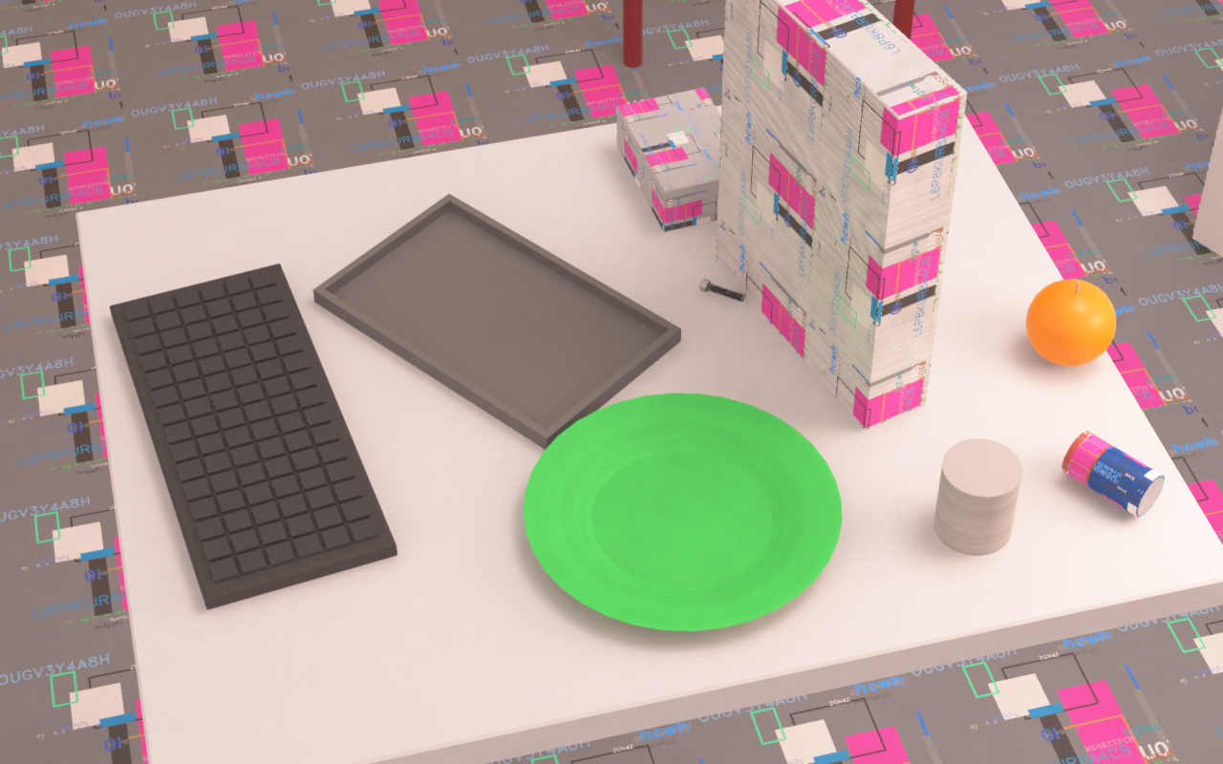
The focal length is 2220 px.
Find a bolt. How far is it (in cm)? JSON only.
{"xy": [720, 290], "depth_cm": 165.5}
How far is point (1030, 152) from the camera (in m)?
3.047
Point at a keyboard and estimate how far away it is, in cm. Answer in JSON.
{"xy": [249, 436], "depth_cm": 153.7}
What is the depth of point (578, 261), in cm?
168.9
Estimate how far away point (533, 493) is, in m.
1.500
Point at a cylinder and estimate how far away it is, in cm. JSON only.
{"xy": [977, 497], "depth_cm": 143.8}
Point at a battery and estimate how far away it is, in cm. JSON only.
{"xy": [1113, 474], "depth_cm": 149.1}
